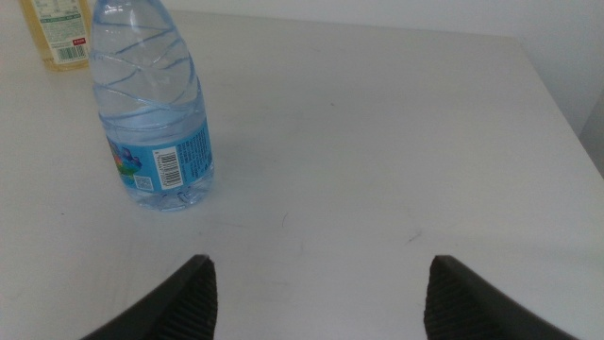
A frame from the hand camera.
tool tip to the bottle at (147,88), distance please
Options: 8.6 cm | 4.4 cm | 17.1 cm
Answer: 17.1 cm
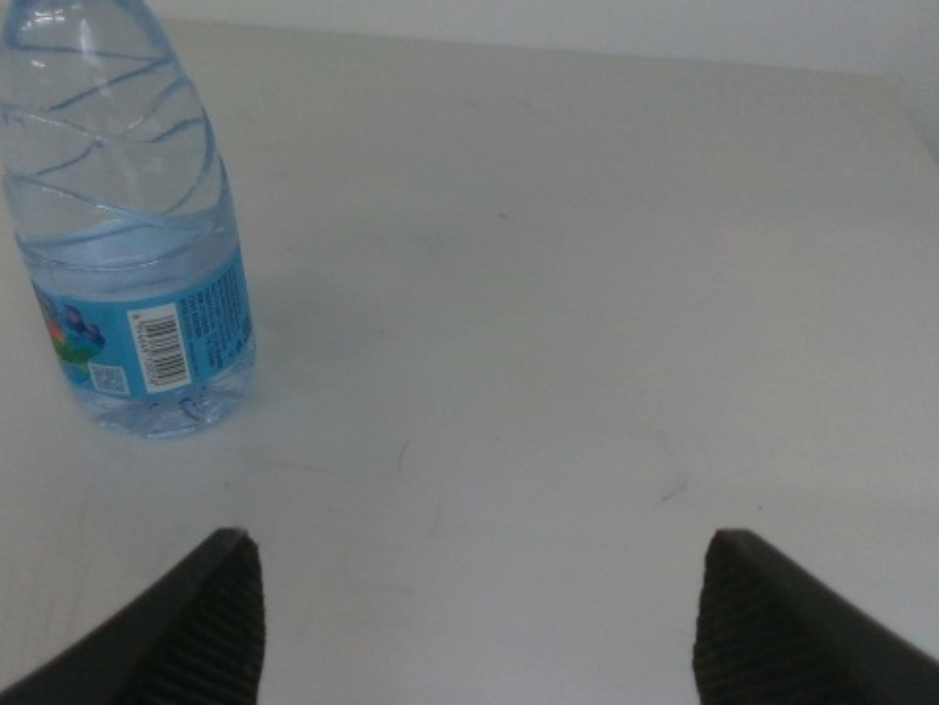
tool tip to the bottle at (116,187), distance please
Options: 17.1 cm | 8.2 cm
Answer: 17.1 cm
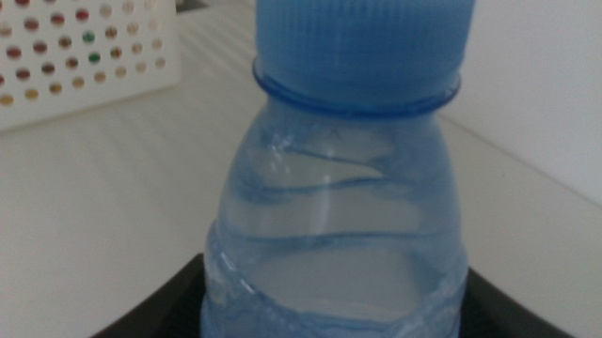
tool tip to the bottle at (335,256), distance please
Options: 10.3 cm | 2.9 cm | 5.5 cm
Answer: 10.3 cm
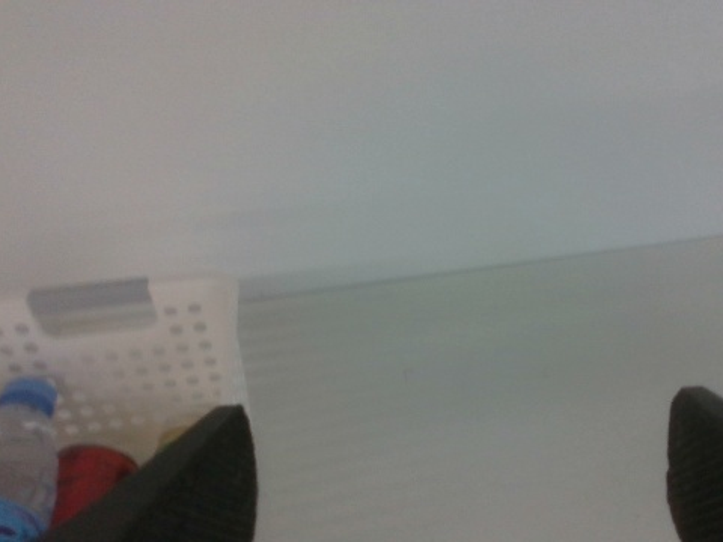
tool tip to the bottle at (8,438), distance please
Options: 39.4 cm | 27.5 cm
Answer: 39.4 cm
